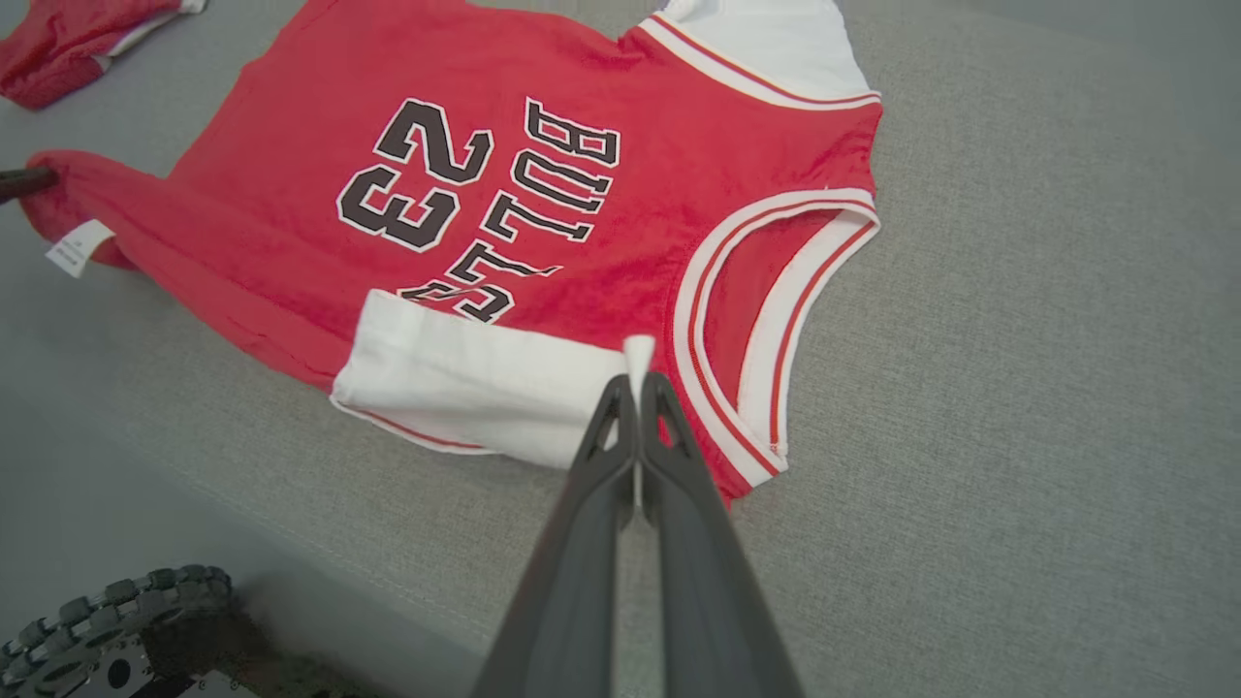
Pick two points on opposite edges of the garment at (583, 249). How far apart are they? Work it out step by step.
True size ≈ 41.8 cm
Opposite edges: (101, 249), (856, 249)
Size in the image = 856 - 101 = 755 px
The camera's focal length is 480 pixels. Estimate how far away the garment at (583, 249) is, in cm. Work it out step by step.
Depth = focal length × true size / size in the image = 480 × 41.8 / 755 = 26.6 cm
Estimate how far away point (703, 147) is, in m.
0.279
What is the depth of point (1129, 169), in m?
0.271
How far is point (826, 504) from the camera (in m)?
0.223
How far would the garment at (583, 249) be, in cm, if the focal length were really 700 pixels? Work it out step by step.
Depth = focal length × true size / size in the image = 700 × 41.8 / 755 = 38.8 cm
